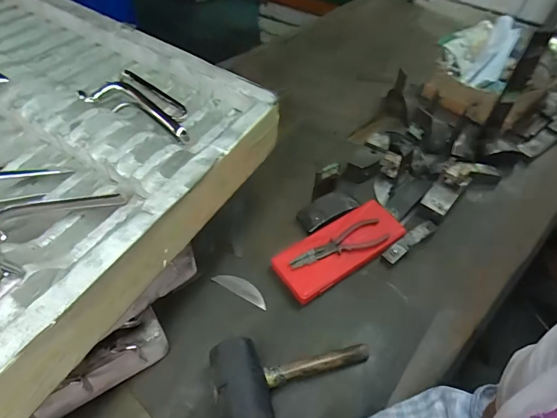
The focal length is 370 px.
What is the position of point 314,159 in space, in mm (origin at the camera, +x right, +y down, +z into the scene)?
(85, -115, 863)

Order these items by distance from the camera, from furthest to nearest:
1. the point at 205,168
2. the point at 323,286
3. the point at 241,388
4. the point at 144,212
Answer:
the point at 323,286 → the point at 241,388 → the point at 205,168 → the point at 144,212

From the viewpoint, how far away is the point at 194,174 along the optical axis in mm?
367

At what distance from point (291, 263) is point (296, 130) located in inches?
18.83

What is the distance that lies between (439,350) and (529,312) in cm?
109.7

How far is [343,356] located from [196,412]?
8.93 inches

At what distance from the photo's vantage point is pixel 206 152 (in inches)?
15.43

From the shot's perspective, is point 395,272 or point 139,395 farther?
point 395,272

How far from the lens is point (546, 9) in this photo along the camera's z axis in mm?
1373

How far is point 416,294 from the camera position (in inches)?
26.32

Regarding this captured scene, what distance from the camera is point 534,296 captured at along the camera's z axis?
1.43m

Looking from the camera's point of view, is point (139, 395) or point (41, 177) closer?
point (41, 177)

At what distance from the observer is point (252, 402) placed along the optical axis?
0.47 meters

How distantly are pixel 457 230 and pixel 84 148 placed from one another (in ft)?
2.22

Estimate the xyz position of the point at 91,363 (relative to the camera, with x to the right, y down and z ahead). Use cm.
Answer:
(-24.1, 20.0, 48.0)

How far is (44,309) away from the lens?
0.905ft

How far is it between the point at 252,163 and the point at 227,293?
0.28 metres

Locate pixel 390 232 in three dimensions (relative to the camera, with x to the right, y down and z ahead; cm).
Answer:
(21.7, 4.6, 71.3)

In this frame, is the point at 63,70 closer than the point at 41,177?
No

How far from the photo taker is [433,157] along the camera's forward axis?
2.950 ft

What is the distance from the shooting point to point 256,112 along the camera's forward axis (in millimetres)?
439

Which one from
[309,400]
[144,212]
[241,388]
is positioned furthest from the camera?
[309,400]

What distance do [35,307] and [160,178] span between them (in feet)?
0.52
